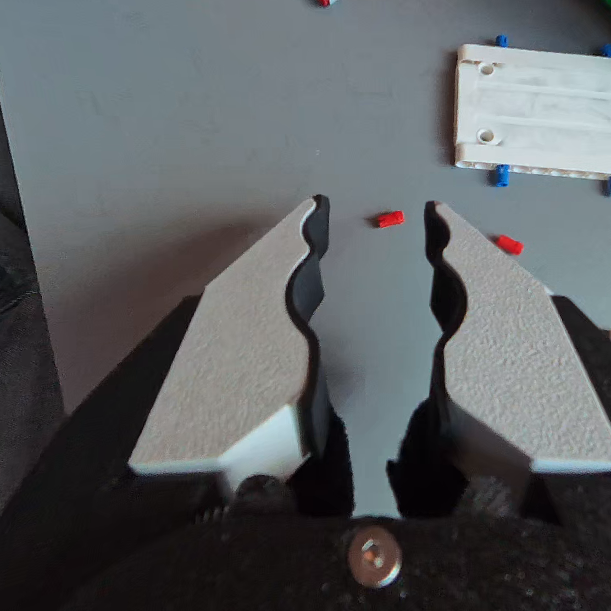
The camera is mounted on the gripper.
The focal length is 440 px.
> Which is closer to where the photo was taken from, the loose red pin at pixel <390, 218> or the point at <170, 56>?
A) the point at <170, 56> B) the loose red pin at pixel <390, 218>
B)
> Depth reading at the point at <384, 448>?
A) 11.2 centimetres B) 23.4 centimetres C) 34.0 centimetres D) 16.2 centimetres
D)
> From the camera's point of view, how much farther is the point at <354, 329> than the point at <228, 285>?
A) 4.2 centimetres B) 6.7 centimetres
B)
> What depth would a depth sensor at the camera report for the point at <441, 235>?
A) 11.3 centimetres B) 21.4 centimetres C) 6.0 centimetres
A)
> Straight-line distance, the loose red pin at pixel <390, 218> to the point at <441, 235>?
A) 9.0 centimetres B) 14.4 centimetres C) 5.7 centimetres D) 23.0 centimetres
C)
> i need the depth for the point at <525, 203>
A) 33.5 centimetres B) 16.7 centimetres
B)
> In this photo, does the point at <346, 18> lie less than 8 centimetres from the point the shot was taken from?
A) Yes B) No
B)
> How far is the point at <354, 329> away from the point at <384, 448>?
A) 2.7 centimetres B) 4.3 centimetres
B)
